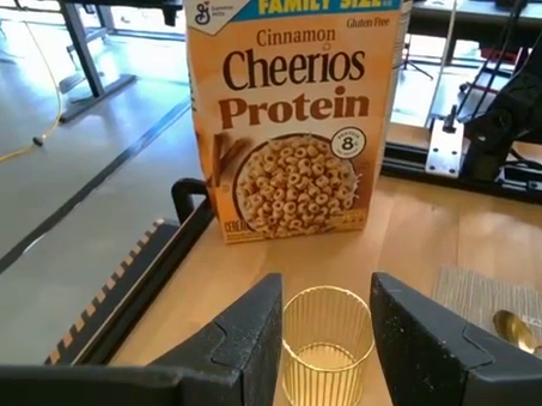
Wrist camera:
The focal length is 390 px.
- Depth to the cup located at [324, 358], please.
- 40cm
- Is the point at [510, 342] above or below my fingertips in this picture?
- below
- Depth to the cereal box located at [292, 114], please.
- 43cm
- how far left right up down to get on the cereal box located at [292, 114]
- left by 1cm, then up by 2cm
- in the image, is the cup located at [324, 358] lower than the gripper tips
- yes
